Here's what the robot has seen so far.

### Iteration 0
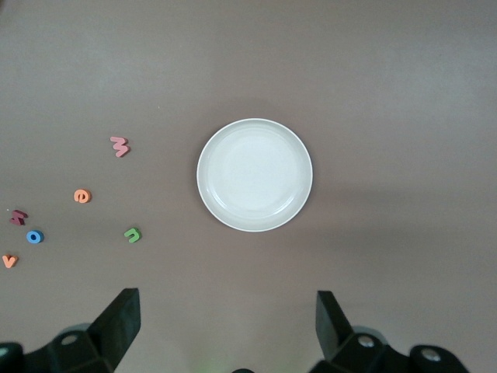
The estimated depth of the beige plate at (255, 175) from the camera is twenty-one inches.

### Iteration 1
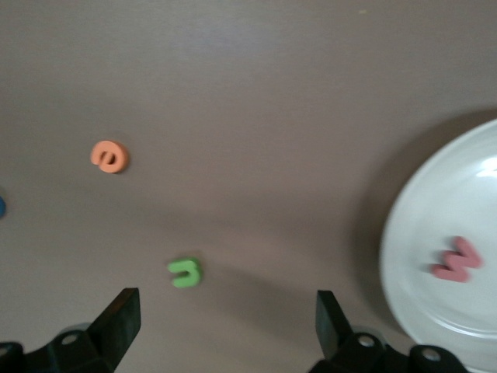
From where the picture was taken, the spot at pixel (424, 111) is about eight inches away.
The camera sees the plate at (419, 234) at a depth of nine inches.
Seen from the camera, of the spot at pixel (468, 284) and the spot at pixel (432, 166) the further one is the spot at pixel (468, 284).
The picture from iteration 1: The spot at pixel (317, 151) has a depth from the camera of nine inches.
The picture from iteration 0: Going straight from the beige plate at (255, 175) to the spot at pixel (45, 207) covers fifteen inches.
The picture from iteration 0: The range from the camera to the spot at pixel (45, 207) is twenty-two inches.
